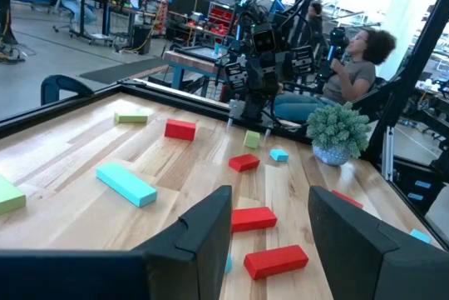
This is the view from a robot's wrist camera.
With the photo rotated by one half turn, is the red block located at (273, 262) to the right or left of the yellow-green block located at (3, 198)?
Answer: left
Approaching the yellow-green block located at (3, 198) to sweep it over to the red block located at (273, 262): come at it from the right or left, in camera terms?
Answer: left
